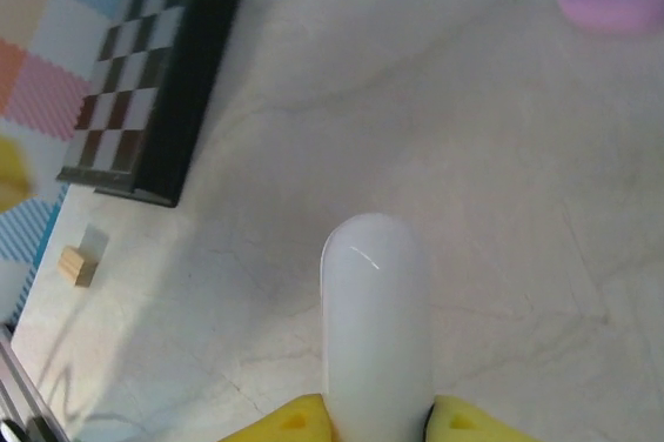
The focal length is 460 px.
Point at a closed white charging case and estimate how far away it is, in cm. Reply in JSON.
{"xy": [374, 334], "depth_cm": 8.2}
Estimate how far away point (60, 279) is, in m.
0.534
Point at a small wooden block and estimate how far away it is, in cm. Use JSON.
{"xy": [78, 266], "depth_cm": 47.9}
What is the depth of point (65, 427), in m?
0.450
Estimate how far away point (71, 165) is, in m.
0.481
